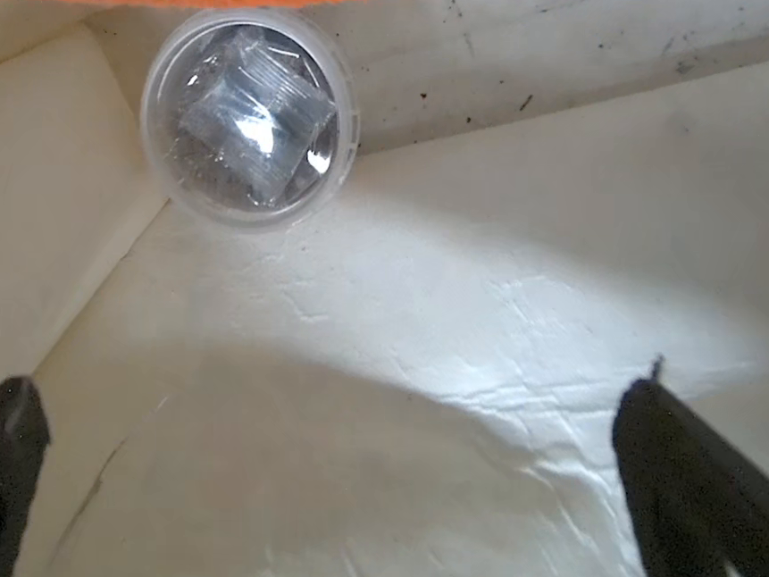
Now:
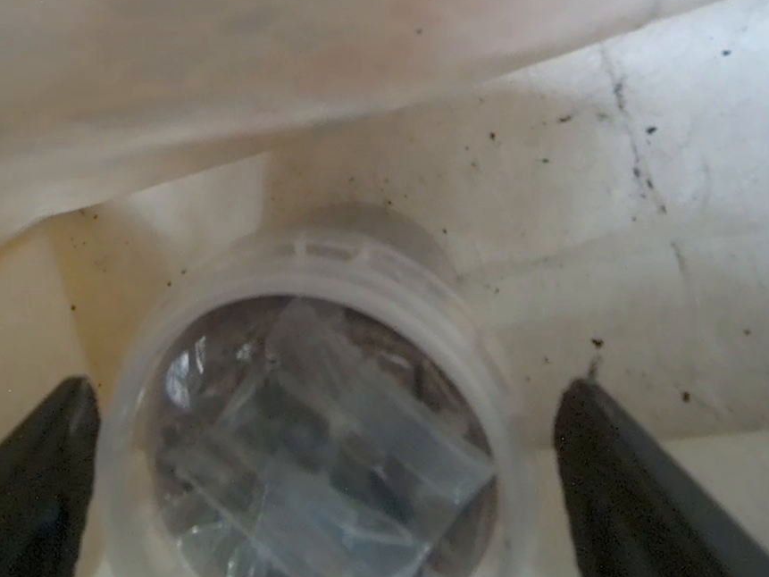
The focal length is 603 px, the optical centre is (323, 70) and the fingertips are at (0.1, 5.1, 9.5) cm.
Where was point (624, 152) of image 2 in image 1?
out of view
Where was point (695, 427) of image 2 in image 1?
[467, 130]
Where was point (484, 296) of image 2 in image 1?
[361, 74]
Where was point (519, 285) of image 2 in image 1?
[381, 66]
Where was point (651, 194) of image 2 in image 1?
[454, 6]
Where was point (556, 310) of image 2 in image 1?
[402, 78]
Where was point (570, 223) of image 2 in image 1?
[409, 26]
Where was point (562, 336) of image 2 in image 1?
[404, 93]
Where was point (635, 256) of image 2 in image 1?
[445, 43]
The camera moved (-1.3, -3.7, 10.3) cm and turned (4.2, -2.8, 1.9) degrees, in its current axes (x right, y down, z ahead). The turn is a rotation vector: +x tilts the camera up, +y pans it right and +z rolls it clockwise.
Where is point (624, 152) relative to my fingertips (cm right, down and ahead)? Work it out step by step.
In image 1: out of view, so can't triangulate
Estimated depth ≈ 15.3 cm
Right of the camera ≈ 7.7 cm
Down from the camera ≈ 1.9 cm
From the fingertips = (right, down, depth) - fingertips = (7.7, 1.9, 15.3) - (0.1, 5.1, 9.5) = (7.6, -3.2, 5.8) cm
Between the fingers? no
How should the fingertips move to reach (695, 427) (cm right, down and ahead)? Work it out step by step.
In image 1: (467, 130)
Lens distortion: small
With the camera's turn undone = (467, 130) rotated by (-4.2, 2.8, -1.9) degrees = (503, 171)
Parallax in y = 171 - 427 = -256 px
Pixels from centre = 171 - 70 = 101 px
Depth = (focal length × move down - pixels from centre × move ahead) / parallax = (603 × (-3.7) - 101 × 10.3) / (-256) = (-2231.1 - 1040.3) / (-256) = -3271.4 / (-256) = 12.8 cm
Right of the camera ≈ 7.9 cm
Down from the camera ≈ 7.1 cm
From the fingertips = (right, down, depth) - fingertips = (7.9, 7.1, 12.8) - (0.1, 5.1, 9.5) = (7.8, 2.0, 3.3) cm
Between the fingers? no
